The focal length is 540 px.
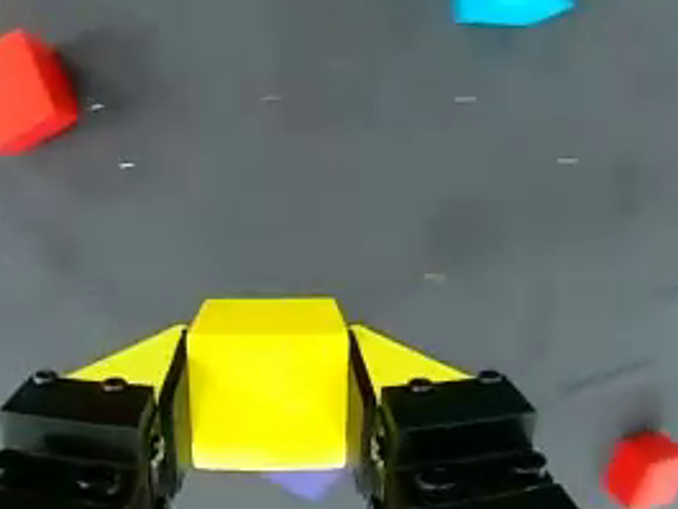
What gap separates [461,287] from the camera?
0.20 metres

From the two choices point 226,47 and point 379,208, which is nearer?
point 226,47

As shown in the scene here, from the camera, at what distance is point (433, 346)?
0.682 ft

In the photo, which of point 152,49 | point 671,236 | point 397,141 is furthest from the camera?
point 671,236

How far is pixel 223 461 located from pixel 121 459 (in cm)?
3.6

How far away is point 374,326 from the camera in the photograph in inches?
7.93

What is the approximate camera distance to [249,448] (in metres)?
0.11

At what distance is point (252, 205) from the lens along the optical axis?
184 millimetres

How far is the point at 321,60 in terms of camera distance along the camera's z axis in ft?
0.58

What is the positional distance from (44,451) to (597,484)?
0.27 meters

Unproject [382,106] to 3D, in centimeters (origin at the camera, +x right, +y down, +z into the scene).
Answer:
(1.6, -5.2, 18.5)

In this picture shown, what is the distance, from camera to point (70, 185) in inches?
6.77

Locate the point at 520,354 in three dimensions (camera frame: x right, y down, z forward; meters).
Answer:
(0.076, 0.044, 0.217)

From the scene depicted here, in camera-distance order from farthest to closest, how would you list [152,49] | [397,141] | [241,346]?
1. [397,141]
2. [152,49]
3. [241,346]

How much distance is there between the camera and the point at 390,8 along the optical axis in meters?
0.18

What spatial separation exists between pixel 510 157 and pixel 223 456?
5.89 inches

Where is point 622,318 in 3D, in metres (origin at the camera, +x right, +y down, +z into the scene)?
(0.130, 0.035, 0.225)

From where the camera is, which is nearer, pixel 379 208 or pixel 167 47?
pixel 167 47

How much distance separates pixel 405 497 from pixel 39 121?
139 millimetres

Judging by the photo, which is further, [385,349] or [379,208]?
[379,208]

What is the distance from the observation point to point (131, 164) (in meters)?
0.17

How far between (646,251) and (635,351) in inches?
1.92

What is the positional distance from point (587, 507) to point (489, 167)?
0.645 feet
